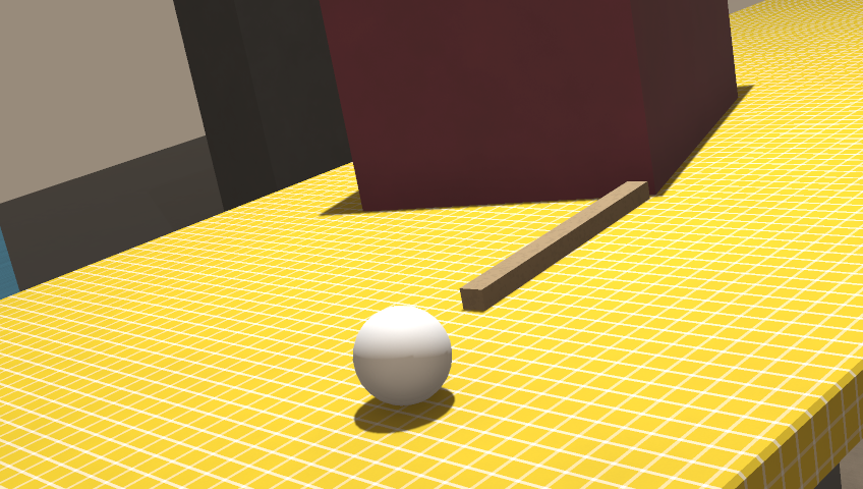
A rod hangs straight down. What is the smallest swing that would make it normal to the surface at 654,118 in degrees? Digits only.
90
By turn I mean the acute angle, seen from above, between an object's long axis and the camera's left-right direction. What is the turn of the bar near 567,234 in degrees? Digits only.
53
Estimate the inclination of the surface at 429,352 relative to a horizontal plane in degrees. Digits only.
76
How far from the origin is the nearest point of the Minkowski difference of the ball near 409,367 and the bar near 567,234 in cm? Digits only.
7.7
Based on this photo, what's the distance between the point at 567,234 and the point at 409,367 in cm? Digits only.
19.2
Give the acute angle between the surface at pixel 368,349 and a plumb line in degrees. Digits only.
29
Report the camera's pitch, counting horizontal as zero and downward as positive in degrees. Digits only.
16
